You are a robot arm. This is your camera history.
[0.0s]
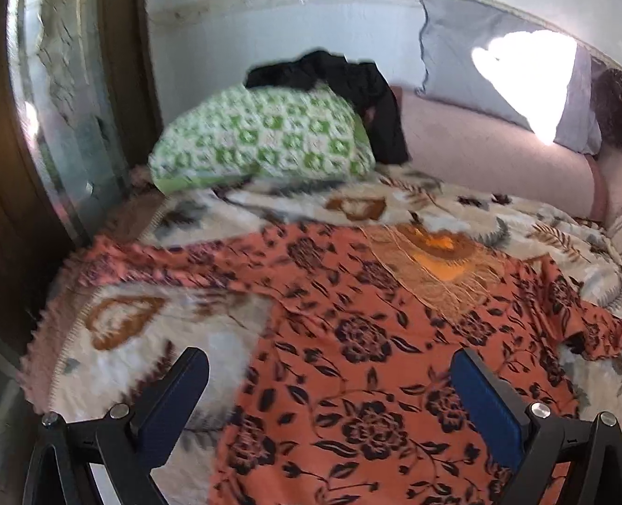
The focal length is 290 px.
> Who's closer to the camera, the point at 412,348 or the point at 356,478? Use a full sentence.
Depth-wise, of the point at 412,348 and the point at 356,478, the nearer is the point at 356,478.
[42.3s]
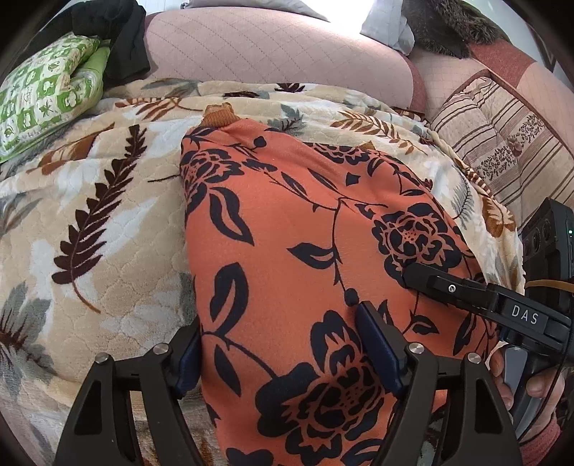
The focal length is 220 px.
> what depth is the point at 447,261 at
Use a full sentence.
The photo places the point at 447,261 at a depth of 13.1 centimetres.
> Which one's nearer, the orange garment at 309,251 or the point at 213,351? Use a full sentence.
In the comparison between the orange garment at 309,251 and the point at 213,351, the closer to the camera is the point at 213,351.
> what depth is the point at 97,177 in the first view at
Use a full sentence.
Along the camera's viewing axis, the point at 97,177 in the first view is 77.0 centimetres out.
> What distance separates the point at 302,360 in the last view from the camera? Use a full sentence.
The distance from the camera to the point at 302,360 in the last view comes out to 7.7 centimetres.
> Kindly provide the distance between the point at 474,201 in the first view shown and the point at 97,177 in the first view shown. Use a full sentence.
The estimated distance from the point at 97,177 in the first view shown to the point at 474,201 in the first view shown is 116.2 centimetres.
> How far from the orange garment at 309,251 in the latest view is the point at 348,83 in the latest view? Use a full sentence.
The actual distance between the point at 348,83 in the latest view and the orange garment at 309,251 in the latest view is close to 44.1 centimetres.
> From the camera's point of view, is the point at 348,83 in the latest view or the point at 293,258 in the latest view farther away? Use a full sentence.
From the camera's viewpoint, the farther of the point at 293,258 in the latest view and the point at 348,83 in the latest view is the point at 348,83 in the latest view.
